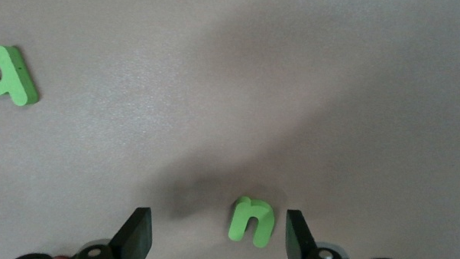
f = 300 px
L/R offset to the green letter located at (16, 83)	Left 10.6 cm
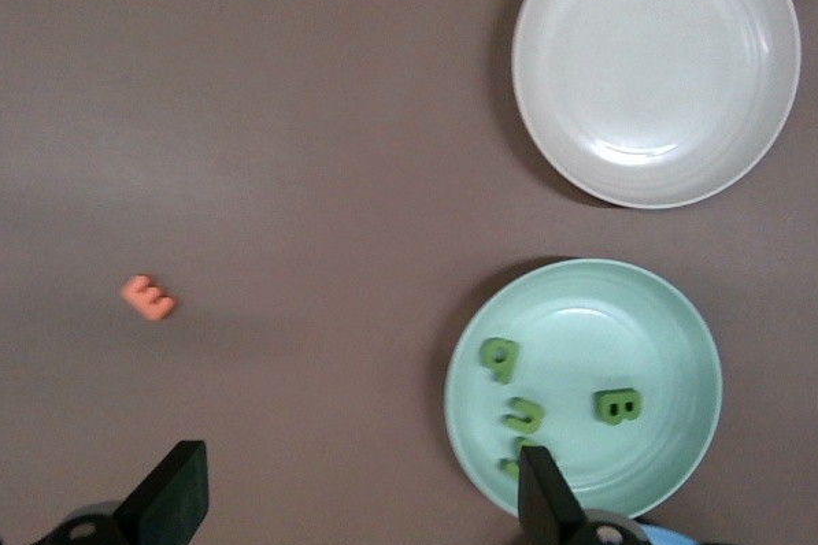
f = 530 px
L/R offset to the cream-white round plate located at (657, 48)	Right 19.5 cm
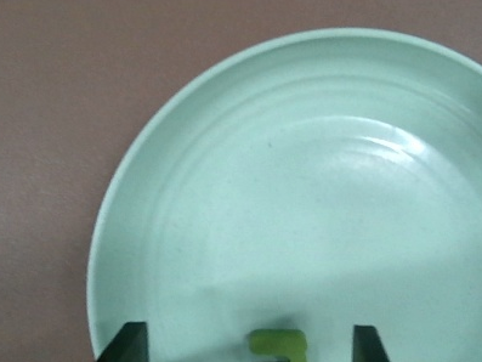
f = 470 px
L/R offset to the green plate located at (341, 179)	Right 3.7 cm
